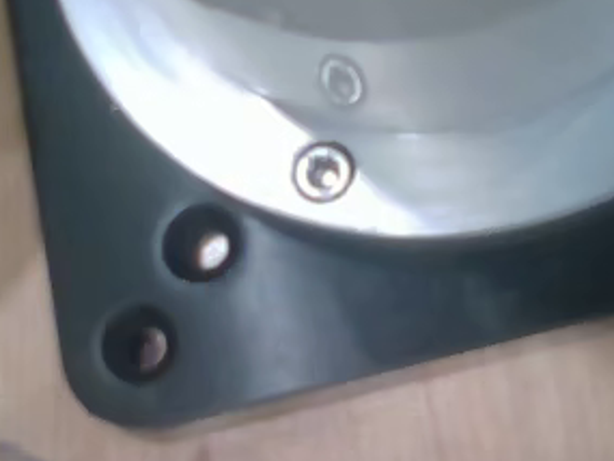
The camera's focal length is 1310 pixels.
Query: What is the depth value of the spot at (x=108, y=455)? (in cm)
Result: 19.8 cm.
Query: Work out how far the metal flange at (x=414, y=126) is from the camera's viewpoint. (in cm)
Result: It's about 17.7 cm away.
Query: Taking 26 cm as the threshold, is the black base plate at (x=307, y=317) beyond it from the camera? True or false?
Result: False
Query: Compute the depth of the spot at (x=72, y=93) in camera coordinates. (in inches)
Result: I'd estimate 8.1 in.
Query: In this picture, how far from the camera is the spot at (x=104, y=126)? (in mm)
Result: Roughly 204 mm.
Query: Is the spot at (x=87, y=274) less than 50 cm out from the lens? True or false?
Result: True
